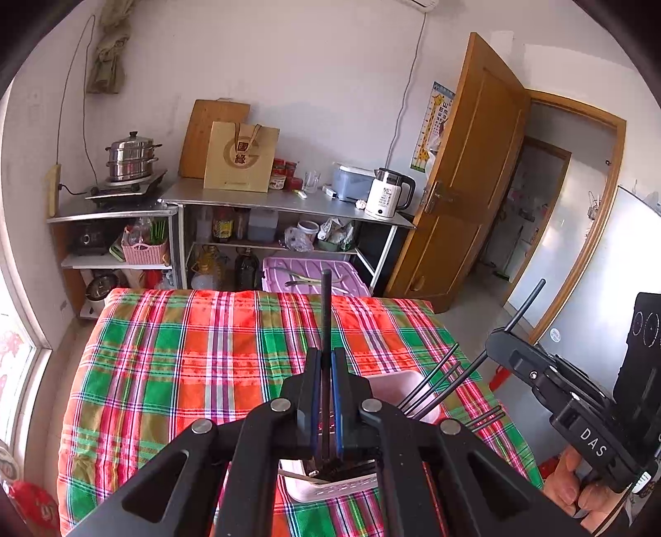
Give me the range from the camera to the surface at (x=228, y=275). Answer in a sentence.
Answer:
The z-distance from the camera to the surface at (x=228, y=275) is 1.50 m.
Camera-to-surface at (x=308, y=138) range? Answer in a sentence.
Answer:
Looking through the camera, the surface at (x=308, y=138) is about 1.25 m away.
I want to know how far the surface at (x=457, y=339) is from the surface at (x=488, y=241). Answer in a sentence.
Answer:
The actual distance between the surface at (x=457, y=339) and the surface at (x=488, y=241) is close to 1.96 m.
